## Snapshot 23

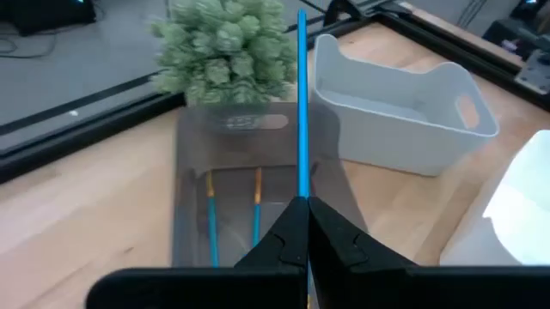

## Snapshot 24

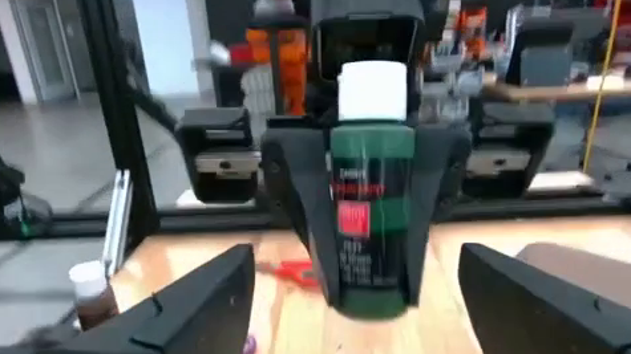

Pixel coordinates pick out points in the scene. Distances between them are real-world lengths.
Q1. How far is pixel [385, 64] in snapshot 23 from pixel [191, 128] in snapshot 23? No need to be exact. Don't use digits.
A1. thirty-nine centimetres

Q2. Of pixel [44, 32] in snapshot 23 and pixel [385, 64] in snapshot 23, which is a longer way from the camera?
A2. pixel [44, 32] in snapshot 23

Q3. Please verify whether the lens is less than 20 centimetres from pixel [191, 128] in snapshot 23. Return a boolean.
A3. false

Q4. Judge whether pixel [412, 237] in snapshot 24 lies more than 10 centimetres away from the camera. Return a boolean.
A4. true

